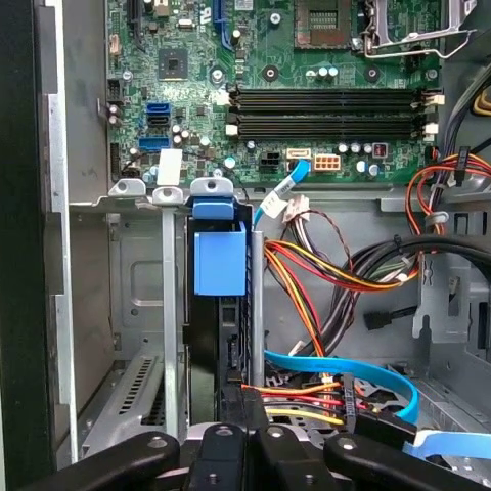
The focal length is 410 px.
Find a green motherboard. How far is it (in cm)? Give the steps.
Position in the image: (182, 55)
Edges: (107, 93), (419, 93)
Span in pixels = 419 - 107 = 312 px
Physical span ≈ 22.9 cm
Depth = focal length * physical span / span in pixels = 410 * 22.9 / 312 = 30.1 cm
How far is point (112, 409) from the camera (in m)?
0.228
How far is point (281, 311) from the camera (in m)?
0.331
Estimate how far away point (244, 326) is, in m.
0.179
